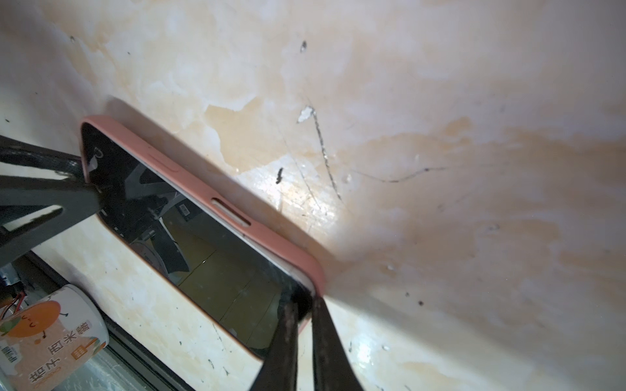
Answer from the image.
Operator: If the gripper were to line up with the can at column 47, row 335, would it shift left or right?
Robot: Easy: left.
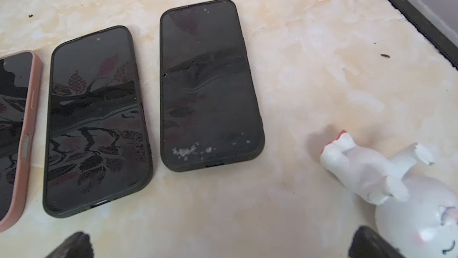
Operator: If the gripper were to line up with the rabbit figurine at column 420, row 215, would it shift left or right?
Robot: Easy: right.
